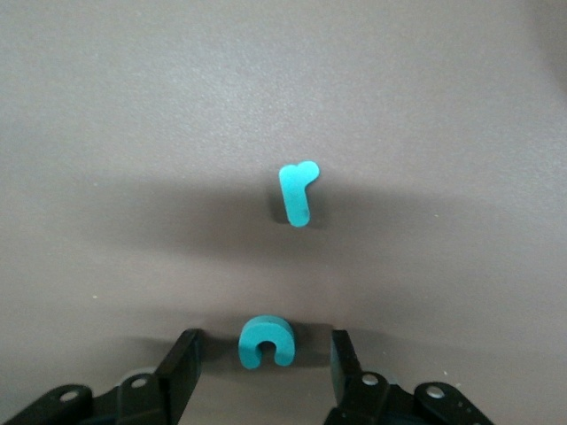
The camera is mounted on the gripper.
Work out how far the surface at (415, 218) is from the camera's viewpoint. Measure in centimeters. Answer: Around 14.7cm
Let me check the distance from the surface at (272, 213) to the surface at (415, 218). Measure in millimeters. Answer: Around 62mm
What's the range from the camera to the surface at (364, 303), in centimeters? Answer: Around 15.3cm
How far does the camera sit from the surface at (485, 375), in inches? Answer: Around 6.3in
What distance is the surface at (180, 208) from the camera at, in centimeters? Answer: Around 14.3cm
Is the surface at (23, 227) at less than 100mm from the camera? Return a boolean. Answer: False
